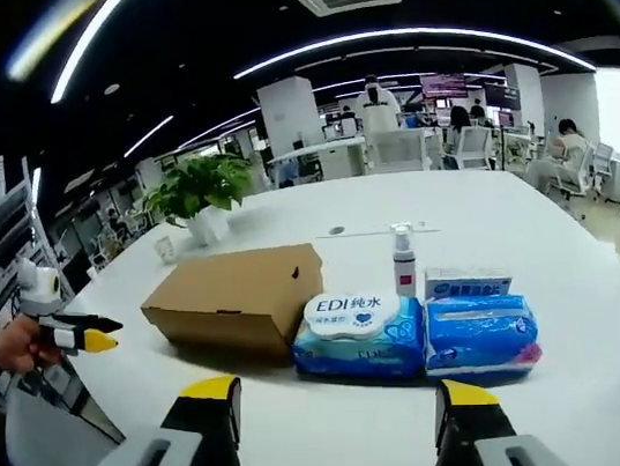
Where along the depth axis is the spray bottle at (404, 263), counting from the camera in centimeters? Answer: In this image, the depth of the spray bottle at (404, 263) is roughly 28.4 centimeters.
Check: the spot at (298, 80) nearer than 300 centimeters to camera? (Y/N) Answer: N
Which is further into the scene, the spot at (313, 331) or the spot at (340, 162)? Answer: Looking at the spot at (313, 331) and the spot at (340, 162), the one further back is the spot at (340, 162).
More than 16 centimeters between the camera and the spot at (325, 325)? (Y/N) Answer: Y
Estimate depth: the spot at (381, 445). Measure in centimeters. Answer: Seen from the camera, the spot at (381, 445) lies at a depth of 15.4 centimeters.
